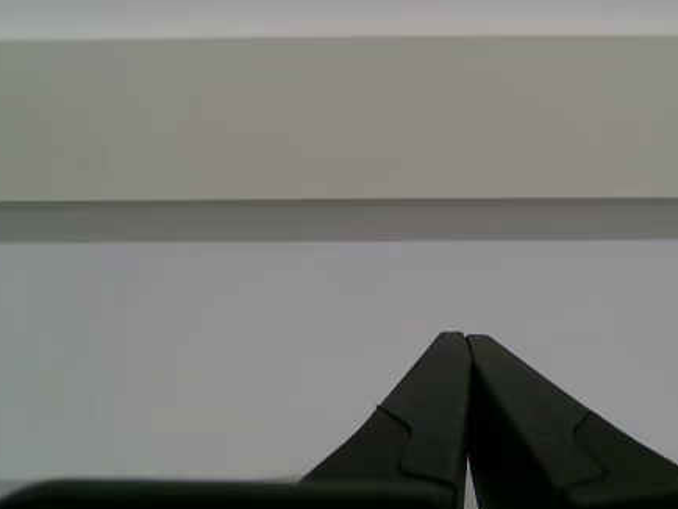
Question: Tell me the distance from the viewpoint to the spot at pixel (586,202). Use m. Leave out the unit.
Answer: 0.463

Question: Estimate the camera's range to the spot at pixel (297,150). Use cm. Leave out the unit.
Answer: 45.2

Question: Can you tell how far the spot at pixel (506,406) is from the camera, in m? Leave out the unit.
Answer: 0.073

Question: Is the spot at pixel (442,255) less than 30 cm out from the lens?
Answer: No.

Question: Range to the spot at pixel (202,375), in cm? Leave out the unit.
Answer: 54.5

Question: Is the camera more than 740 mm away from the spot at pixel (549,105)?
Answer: No.

